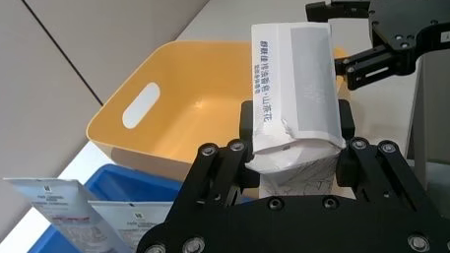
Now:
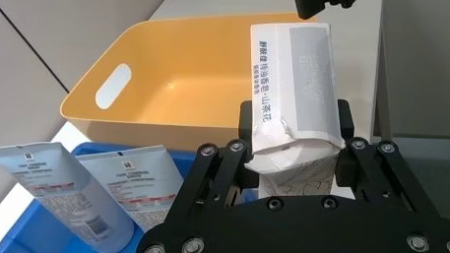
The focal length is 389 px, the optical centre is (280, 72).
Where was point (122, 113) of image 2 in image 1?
[148, 133]
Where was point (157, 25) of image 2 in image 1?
[188, 46]
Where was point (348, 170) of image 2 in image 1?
on the gripper
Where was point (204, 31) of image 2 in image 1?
[234, 55]
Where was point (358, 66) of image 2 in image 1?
[394, 101]
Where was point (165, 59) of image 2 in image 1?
[195, 79]
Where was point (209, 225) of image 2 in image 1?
on the gripper
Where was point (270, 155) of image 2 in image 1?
moved
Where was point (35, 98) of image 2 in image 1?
[68, 110]
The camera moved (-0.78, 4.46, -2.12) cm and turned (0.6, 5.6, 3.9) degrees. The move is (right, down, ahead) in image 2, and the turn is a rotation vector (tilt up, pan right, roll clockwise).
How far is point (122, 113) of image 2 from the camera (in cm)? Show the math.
Match in image 1: (148, 133)
Lens distortion: small
Corrected for the turn = (148, 133) rotated by (-0.6, -5.6, -3.9) degrees = (109, 150)
Shift in y = 150 − 113 = 37 px
Pixels from centre = 150 − 72 = 78 px
Depth = (focal length × move down − pixels from centre × move ahead) ÷ shift = (389 × 4.46 − 78 × (-2.12)) ÷ 37 = (1734.94 − (-165.36)) ÷ 37 = 1900.3 ÷ 37 = 51.4 cm
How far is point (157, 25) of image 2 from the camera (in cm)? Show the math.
Match in image 1: (188, 46)
Lens distortion: small
Corrected for the turn = (188, 46) rotated by (-0.6, -5.6, -3.9) degrees = (145, 57)
Shift in y = 57 − 25 = 32 px
Pixels from centre = 57 − 72 = -15 px
Depth = (focal length × move down − pixels from centre × move ahead) ÷ shift = (389 × 4.46 − (-15) × (-2.12)) ÷ 32 = (1734.94 − 31.8) ÷ 32 = 1703.14 ÷ 32 = 53.2 cm
